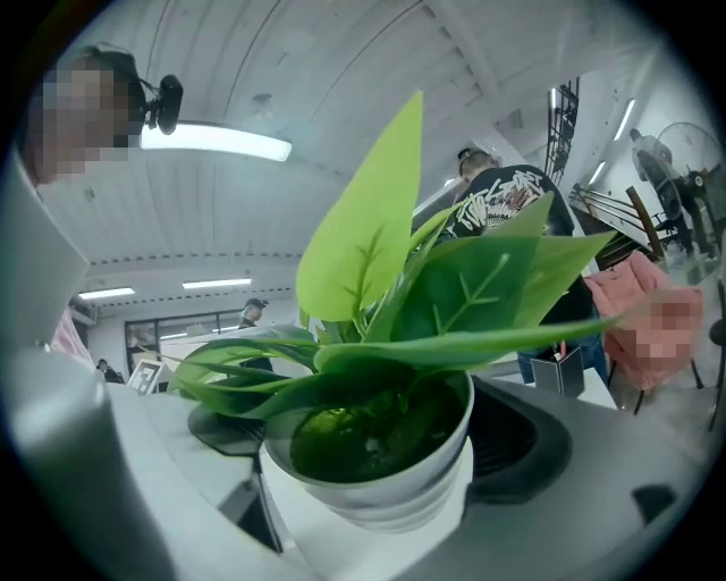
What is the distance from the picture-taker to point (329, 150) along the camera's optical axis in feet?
5.24

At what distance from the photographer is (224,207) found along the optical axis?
5.650 feet

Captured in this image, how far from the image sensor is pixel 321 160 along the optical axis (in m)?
1.69

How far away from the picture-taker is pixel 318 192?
214.5 centimetres

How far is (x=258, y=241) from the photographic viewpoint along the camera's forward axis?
2.63 meters

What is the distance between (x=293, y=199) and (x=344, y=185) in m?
0.75

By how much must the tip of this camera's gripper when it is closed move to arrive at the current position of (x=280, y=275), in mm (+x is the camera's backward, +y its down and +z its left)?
(-3904, -489, 2101)

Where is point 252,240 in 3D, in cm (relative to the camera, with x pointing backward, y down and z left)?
(-254.4, -89.4, 191.8)

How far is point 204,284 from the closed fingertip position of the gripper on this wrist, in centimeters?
373.6

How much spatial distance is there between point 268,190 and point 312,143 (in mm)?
803

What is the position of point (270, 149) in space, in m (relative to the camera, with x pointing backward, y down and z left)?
(-1.064, -1.183, 0.782)

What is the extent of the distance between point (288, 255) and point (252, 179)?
6.381 ft

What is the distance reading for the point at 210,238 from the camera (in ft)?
6.84

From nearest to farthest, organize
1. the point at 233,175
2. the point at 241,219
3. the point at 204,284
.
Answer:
the point at 233,175
the point at 241,219
the point at 204,284

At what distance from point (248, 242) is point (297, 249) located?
964 millimetres

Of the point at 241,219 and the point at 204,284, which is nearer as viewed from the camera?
the point at 241,219

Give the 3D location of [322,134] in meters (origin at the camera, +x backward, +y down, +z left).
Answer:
(-1.387, -1.646, 0.446)

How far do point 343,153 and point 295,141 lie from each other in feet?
1.87

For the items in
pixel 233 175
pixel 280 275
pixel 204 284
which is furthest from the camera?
pixel 280 275

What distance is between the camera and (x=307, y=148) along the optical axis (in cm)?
148.2

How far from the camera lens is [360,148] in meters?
1.67

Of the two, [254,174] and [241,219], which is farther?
[241,219]

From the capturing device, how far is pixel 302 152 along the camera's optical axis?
4.947ft

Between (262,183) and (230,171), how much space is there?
399 millimetres

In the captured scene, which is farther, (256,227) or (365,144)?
(256,227)
